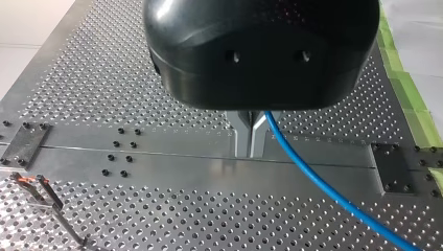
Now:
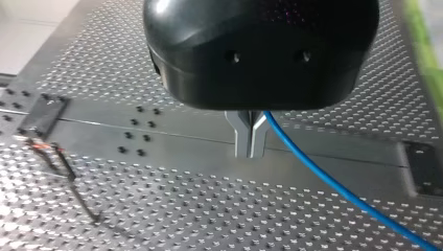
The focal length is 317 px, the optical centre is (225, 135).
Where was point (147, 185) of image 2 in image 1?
[133, 206]
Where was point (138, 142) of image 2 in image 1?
[121, 164]
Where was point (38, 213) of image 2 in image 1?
[25, 242]
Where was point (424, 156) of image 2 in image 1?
[391, 156]
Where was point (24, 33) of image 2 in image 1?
[2, 59]
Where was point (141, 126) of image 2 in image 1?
[123, 147]
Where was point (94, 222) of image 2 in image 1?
[82, 246]
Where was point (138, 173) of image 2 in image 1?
[123, 194]
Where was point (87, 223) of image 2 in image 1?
[74, 247]
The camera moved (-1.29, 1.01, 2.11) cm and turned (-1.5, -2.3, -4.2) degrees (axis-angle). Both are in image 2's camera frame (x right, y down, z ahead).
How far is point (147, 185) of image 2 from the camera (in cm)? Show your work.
Match in image 1: (133, 206)
Lens distortion: small
With the camera's turn undone = (133, 206) rotated by (1.5, 2.3, 4.2) degrees = (143, 190)
Shift in y = 190 - 185 = 5 px, too small to triangulate
Depth by eye ≈ 47.0 cm
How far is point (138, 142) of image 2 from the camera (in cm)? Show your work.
Match in image 1: (121, 164)
Lens distortion: small
With the camera's turn undone = (121, 164) rotated by (1.5, 2.3, 4.2) degrees = (134, 148)
Shift in y = 148 - 142 = 6 px, too small to triangulate
Depth by eye ≈ 51.5 cm
